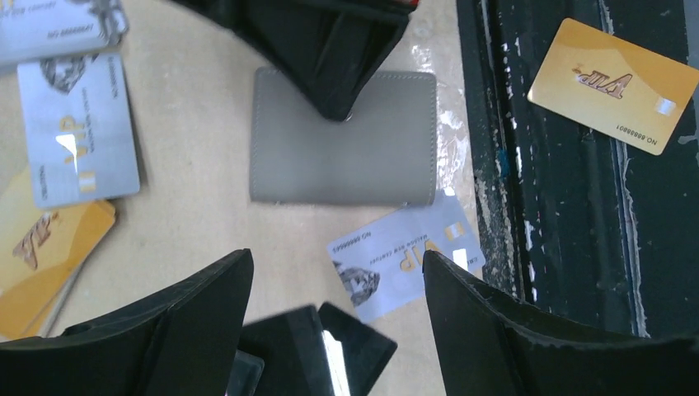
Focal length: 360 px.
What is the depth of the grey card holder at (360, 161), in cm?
21.6
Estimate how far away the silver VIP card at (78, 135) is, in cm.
21.2
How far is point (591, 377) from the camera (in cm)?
4.9
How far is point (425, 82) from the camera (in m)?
0.215
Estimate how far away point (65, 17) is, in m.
0.193
